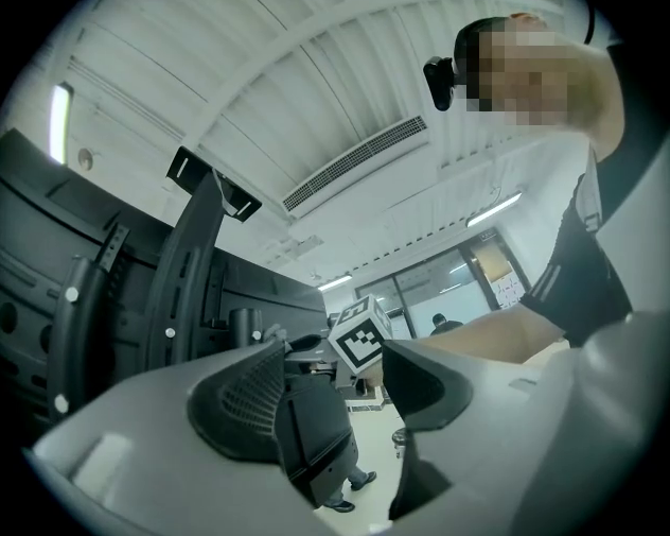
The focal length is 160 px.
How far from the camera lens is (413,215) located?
2.376m

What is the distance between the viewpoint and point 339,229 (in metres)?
1.834

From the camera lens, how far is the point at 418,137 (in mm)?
972

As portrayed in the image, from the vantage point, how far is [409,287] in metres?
3.403

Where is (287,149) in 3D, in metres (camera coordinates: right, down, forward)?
(-0.406, -1.030, 1.166)

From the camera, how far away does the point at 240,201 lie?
0.391m

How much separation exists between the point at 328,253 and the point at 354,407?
3.216 meters

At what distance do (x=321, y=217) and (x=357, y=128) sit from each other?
0.893m

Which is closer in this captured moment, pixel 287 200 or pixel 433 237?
pixel 287 200

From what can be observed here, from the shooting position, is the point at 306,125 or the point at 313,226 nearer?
the point at 306,125

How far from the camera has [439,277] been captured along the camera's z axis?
3.149 m

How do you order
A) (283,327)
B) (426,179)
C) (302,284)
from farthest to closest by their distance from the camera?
(426,179), (302,284), (283,327)

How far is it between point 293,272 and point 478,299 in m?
3.696

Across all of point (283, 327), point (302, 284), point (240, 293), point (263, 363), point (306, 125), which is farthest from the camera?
point (306, 125)

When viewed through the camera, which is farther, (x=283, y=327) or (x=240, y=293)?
(x=283, y=327)

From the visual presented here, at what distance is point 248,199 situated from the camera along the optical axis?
1.293ft

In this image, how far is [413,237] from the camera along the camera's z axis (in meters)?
2.965

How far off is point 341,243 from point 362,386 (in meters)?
2.516

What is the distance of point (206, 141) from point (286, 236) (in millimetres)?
1216

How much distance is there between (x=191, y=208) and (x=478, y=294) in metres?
4.020

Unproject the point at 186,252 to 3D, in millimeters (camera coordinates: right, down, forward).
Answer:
(-232, -24, 196)

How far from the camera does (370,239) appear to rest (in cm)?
274.4

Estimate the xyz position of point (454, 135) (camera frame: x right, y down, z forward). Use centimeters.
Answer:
(129.8, -142.5, 119.0)
